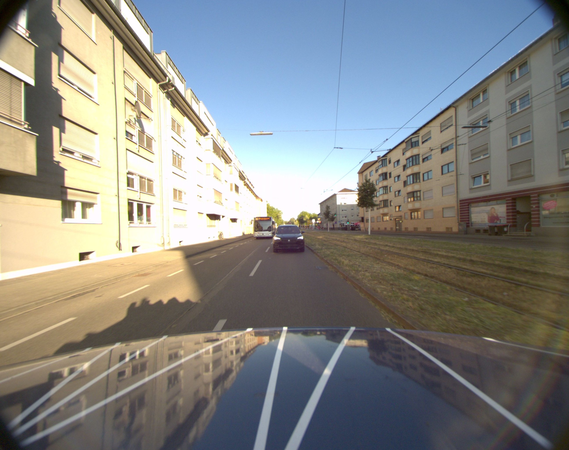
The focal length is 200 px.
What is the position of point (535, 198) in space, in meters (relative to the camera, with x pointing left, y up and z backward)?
(-20.42, 2.35, -16.36)

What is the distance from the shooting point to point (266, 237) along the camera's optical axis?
30224 mm

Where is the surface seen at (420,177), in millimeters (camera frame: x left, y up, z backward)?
(-20525, 7521, -30515)

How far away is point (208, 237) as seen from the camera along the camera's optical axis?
72.2ft

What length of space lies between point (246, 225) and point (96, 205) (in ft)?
117

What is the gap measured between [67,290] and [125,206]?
6.29 metres

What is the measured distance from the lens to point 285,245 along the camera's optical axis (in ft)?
39.5

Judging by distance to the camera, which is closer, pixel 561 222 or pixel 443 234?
pixel 561 222

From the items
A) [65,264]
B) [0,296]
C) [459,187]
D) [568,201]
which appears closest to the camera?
[0,296]

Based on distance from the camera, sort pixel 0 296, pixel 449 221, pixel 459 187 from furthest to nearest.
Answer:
pixel 449 221, pixel 459 187, pixel 0 296

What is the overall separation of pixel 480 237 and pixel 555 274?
17.6 m

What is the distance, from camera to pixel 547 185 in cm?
1552

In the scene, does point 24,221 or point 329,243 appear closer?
point 24,221

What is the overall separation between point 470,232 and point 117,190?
31.6 meters

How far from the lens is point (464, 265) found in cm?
704

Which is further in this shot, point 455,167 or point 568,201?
point 455,167

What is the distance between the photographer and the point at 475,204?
21741mm

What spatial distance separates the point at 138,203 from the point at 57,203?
4.37 metres

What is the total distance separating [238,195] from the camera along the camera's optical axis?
109 feet

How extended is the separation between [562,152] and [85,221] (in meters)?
30.3

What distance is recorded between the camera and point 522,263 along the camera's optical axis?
713cm

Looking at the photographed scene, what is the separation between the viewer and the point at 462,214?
2327 cm

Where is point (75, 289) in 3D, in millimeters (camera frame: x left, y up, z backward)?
(5826, -1722, -5537)
